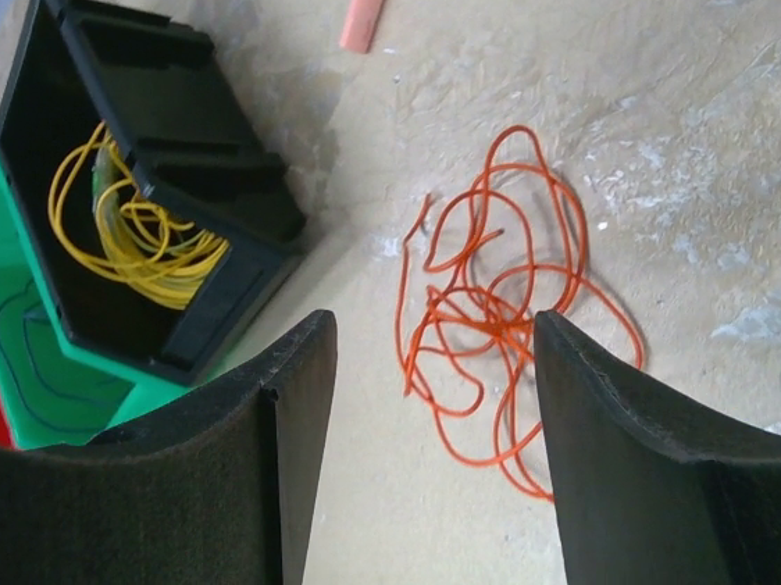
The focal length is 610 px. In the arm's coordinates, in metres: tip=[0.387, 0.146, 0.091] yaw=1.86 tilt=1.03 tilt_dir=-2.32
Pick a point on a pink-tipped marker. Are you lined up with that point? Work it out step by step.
Pink-tipped marker: at (366, 22)
Where the gripper would land if lowered vertically: (582, 293)
Gap right in the image ≈ -0.096 m
Gap up in the image ≈ 0.109 m
Image right, in the arm's axes = (cos(yaw), sin(yaw)) = (cos(1.86), sin(1.86)) = (-0.285, 0.958)
Image up, in the arm's axes = (-sin(yaw), cos(yaw)) = (-0.958, -0.285)
Move = gap right * image right + gap up * image up = -0.096 * (-0.285, 0.958) + 0.109 * (-0.958, -0.285) = (-0.077, -0.123) m
Target = tip + move = (0.387, 0.146) + (-0.077, -0.123) = (0.310, 0.023) m
Length of the move = sqrt((-0.077)^2 + (-0.123)^2) = 0.145 m
Lined up (within 0.02 m)? 0.145 >= 0.02, so no
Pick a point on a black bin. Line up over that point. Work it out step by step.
Black bin: at (116, 64)
Where the gripper would land if lowered vertically: (582, 293)
Gap right in the image ≈ -0.195 m
Gap up in the image ≈ 0.096 m
Image right, in the arm's axes = (cos(yaw), sin(yaw)) = (cos(1.86), sin(1.86)) = (-0.285, 0.958)
Image up, in the arm's axes = (-sin(yaw), cos(yaw)) = (-0.958, -0.285)
Move = gap right * image right + gap up * image up = -0.195 * (-0.285, 0.958) + 0.096 * (-0.958, -0.285) = (-0.036, -0.214) m
Target = tip + move = (0.387, 0.146) + (-0.036, -0.214) = (0.351, -0.068) m
Length of the move = sqrt((-0.036)^2 + (-0.214)^2) = 0.217 m
Already lined up (within 0.02 m)? 0.217 >= 0.02, so no
